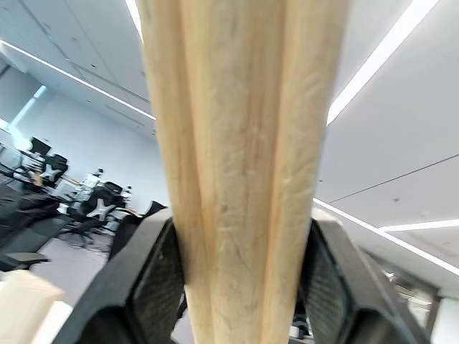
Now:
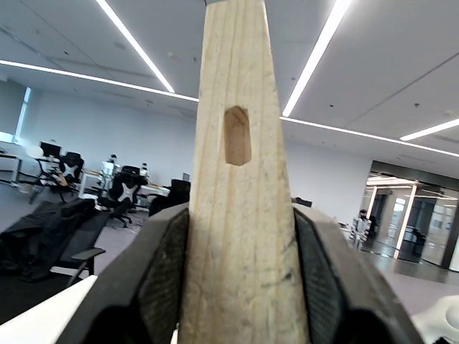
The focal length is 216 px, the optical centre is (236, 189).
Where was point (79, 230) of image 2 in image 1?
[29, 229]
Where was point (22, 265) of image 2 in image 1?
out of view
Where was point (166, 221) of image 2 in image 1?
on the gripper
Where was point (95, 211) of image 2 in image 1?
[56, 213]
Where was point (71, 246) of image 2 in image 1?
[13, 244]
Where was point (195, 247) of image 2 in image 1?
moved
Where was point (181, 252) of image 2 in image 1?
on the gripper
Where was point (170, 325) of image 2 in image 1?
on the gripper
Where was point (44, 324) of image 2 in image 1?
out of view
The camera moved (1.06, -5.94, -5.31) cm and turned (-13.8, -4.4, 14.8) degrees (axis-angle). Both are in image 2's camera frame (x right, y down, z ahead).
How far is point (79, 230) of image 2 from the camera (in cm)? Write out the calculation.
In image 1: (29, 229)
Lens distortion: small
Without the rotation = (29, 229) rotated by (13.8, 4.4, -14.8) degrees = (75, 220)
Parallax in y = 220 - 230 = -10 px
Pixels from centre = 220 - 189 = 31 px
Depth = (focal length · move down - pixels from centre · move ahead) / parallax = (216 · (-5.94) - 31 · (-5.31)) / (-10) = (-1283.04 - (-164.61)) / (-10) = -1118.43 / (-10) = 111.8 cm
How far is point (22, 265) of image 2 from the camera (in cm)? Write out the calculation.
In image 1: out of view, so can't triangulate
Estimated depth ≈ 100.7 cm
